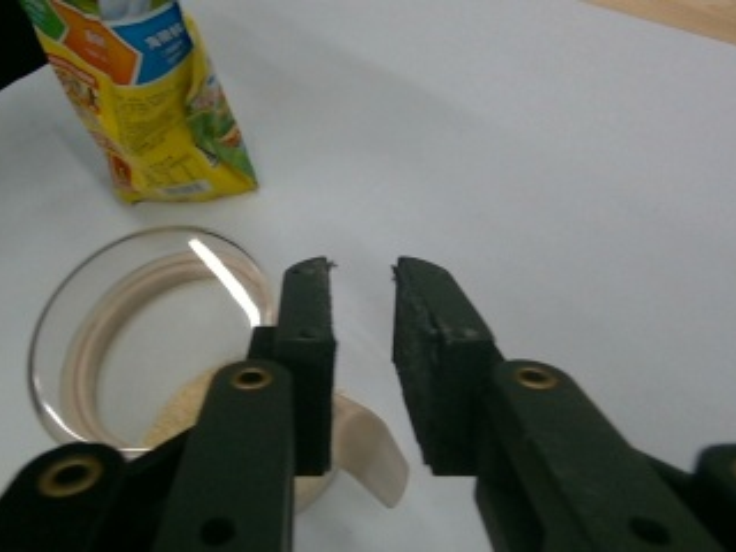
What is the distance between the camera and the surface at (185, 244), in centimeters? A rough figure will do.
Approx. 30 cm
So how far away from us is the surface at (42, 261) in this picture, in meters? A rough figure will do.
Approx. 0.31 m
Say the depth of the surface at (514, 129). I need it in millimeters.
Approx. 306 mm
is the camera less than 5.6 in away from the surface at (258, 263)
No
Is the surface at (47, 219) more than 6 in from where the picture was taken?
Yes
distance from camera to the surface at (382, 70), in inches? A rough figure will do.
Approx. 14 in
